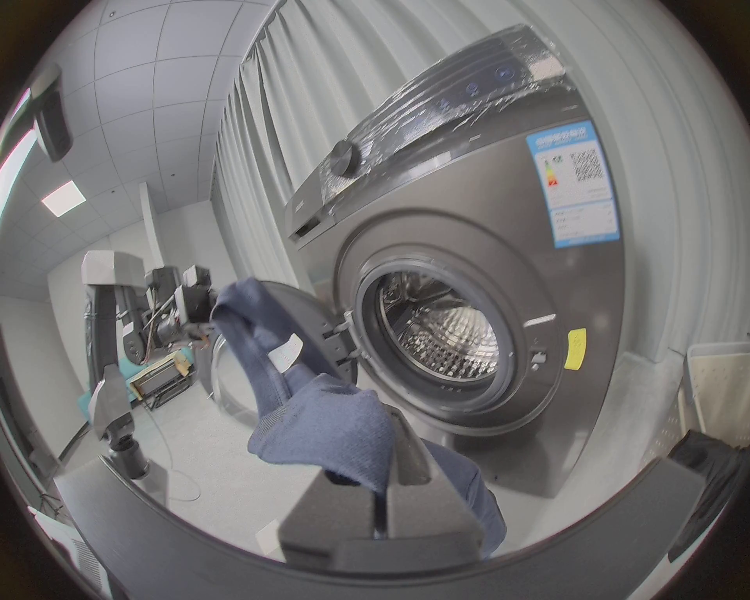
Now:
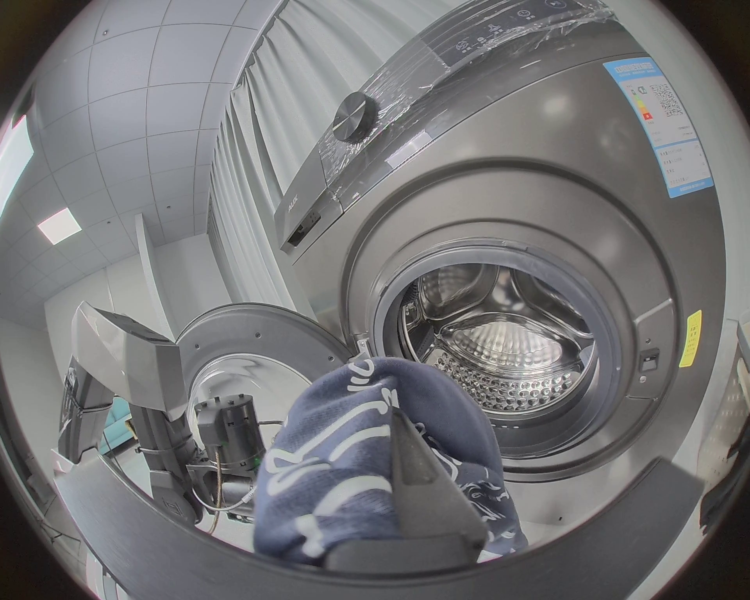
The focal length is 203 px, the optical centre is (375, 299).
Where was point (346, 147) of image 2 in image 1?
[338, 178]
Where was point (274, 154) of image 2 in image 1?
[281, 132]
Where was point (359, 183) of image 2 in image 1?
[347, 206]
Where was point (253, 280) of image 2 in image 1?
[256, 250]
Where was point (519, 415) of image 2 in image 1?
[462, 382]
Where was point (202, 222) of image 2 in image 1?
[205, 189]
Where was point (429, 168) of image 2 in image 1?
[390, 206]
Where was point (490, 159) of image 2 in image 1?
[426, 208]
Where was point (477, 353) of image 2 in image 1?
[444, 331]
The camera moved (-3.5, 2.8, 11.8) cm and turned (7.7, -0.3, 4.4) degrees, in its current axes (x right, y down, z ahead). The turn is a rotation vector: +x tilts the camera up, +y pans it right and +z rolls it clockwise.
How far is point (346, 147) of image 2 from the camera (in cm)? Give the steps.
In image 1: (338, 178)
Lens distortion: too large to triangulate
Depth by eye ~ 20.3 cm
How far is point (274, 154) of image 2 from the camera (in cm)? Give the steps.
In image 1: (281, 132)
Lens distortion: too large to triangulate
Depth by eye ~ 110.0 cm
